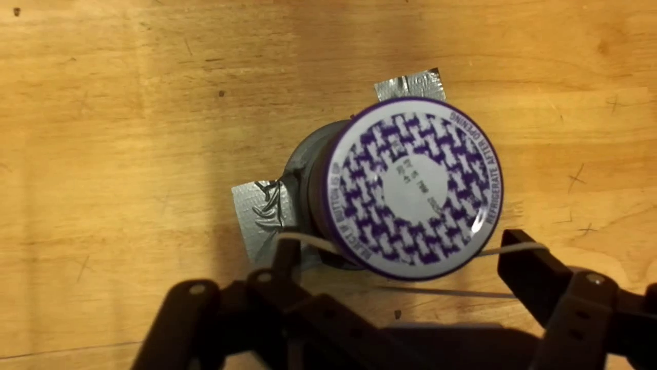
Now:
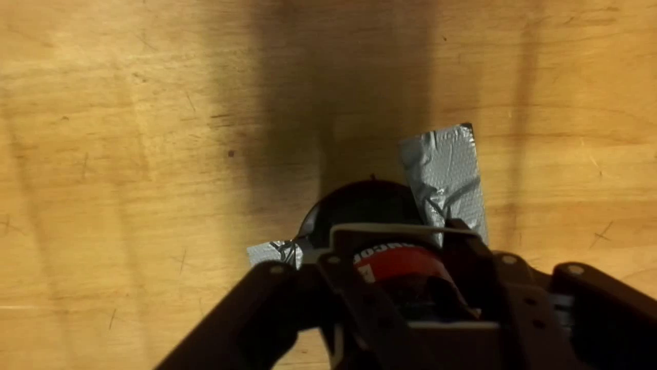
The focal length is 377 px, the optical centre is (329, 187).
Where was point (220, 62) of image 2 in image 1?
[217, 15]
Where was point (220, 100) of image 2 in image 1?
[215, 46]
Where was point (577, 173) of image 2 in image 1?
[540, 117]
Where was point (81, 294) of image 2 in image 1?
[55, 239]
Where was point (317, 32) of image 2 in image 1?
out of view
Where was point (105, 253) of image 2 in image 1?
[88, 193]
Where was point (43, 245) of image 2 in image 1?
[26, 183]
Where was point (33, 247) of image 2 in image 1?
[16, 185]
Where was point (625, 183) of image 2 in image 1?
[586, 127]
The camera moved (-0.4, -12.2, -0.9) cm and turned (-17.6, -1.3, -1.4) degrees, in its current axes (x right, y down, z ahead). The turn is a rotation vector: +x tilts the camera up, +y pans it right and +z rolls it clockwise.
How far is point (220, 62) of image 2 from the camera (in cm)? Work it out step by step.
Same point in image 1: (217, 15)
Lens distortion: small
Corrected for the turn = (217, 15) rotated by (17.6, 1.3, 1.4) degrees = (209, -155)
Disparity in y = -155 − 62 = -217 px
Pixels from centre = -155 − 187 = -342 px
Depth = (focal length × move down − pixels from centre × move ahead) / disparity = (377 × (-12.2) − (-342) × (-0.9)) / (-217) = (-4599.4 − 307.8) / (-217) = -4907.2 / (-217) = 22.6 cm
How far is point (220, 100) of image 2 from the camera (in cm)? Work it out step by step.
Same point in image 1: (215, 46)
Lens distortion: small
Corrected for the turn = (215, 46) rotated by (17.6, 1.3, 1.4) degrees = (209, -110)
Disparity in y = -110 − 100 = -210 px
Pixels from centre = -110 − 187 = -297 px
Depth = (focal length × move down − pixels from centre × move ahead) / disparity = (377 × (-12.2) − (-297) × (-0.9)) / (-210) = (-4599.4 − 267.3) / (-210) = -4866.7 / (-210) = 23.2 cm
